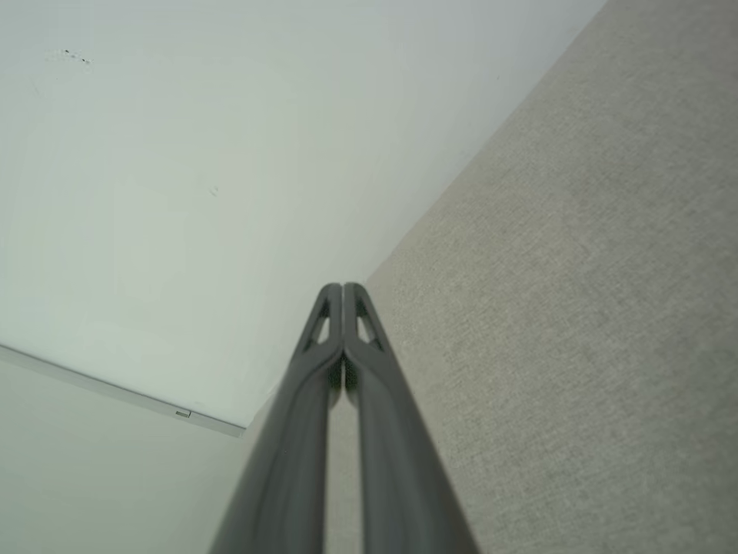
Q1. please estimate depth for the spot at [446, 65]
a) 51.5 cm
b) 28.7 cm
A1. a)

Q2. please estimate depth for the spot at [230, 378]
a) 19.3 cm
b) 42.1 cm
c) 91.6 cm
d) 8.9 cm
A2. c)

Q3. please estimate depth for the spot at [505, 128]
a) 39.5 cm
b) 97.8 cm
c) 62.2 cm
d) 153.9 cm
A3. a)

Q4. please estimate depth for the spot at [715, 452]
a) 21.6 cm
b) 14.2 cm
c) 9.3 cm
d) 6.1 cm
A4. b)

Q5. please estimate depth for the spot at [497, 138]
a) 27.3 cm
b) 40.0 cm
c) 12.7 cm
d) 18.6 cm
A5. b)

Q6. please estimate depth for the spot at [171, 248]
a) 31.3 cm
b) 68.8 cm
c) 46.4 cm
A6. b)

